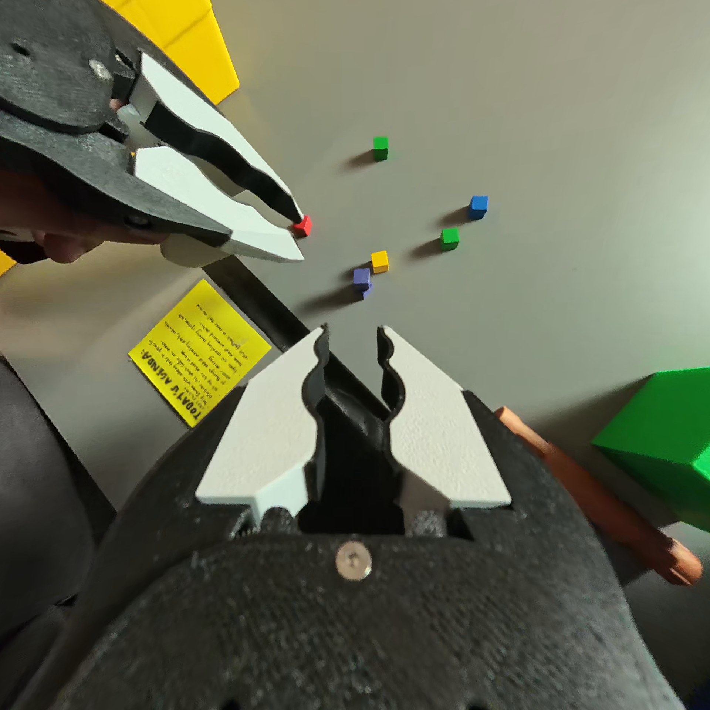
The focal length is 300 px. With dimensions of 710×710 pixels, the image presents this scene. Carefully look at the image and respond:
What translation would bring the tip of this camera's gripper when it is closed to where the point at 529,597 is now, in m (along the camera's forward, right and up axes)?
(-0.107, 0.027, -0.052)

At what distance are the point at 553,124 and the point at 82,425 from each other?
39.9cm

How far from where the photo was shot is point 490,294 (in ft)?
0.653

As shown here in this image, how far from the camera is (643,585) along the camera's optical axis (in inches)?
6.54

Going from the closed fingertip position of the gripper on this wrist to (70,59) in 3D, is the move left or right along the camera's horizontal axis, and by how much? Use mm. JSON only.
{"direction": "left", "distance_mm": 94}

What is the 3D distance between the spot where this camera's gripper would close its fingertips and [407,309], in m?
0.065

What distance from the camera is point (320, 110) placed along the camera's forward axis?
0.233 meters

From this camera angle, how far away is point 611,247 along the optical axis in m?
0.195

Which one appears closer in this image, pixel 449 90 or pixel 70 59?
pixel 70 59

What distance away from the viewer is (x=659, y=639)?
0.162 m

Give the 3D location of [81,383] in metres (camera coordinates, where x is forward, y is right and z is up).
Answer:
(0.220, -0.202, -0.021)

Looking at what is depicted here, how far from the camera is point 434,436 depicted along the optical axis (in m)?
0.077

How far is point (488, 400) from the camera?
189mm

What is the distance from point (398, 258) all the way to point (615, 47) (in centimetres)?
21.9

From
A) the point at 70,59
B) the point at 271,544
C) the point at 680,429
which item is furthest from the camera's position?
the point at 680,429

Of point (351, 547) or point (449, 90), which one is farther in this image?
point (449, 90)

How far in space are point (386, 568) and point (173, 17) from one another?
30.0 centimetres

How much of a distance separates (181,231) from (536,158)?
0.767ft

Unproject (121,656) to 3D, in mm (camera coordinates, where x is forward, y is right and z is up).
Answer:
(40, -32, -41)

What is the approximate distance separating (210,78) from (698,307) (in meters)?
0.368

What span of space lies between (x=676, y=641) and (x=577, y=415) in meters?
0.125

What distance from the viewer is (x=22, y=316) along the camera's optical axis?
9.17 inches

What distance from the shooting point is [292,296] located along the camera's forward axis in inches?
8.41

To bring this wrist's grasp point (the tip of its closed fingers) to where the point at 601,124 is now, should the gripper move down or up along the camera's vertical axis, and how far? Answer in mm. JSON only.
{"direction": "up", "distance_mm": 146}

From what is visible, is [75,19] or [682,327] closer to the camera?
[75,19]

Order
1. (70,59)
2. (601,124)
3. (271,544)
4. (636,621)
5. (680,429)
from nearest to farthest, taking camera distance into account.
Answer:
(271,544)
(70,59)
(680,429)
(636,621)
(601,124)

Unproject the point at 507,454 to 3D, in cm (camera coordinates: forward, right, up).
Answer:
(7.3, 3.7, -2.4)
